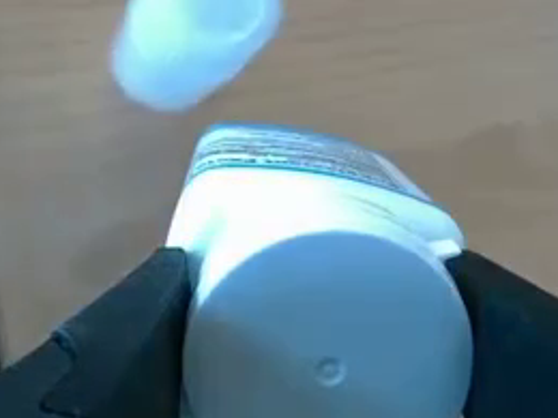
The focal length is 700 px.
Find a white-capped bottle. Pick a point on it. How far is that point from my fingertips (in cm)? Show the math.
Where the fingertips would meet: pixel (331, 286), depth ≈ 11.0 cm
White-capped bottle: pixel (318, 307), depth ≈ 8.9 cm
Ahead = object depth - fingertip depth = 8.9 - 11.0 = -2.1 cm
Right of the fingertips ≈ -0.3 cm
Down from the fingertips ≈ -0.1 cm
Straight-line distance = sqrt(ahead^2 + right^2 + down^2) = sqrt((-2.1)^2 + (-0.3)^2 + (-0.1)^2) = 2.1 cm
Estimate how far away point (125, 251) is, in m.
0.209
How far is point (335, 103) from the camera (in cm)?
23.8
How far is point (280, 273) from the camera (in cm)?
8.9
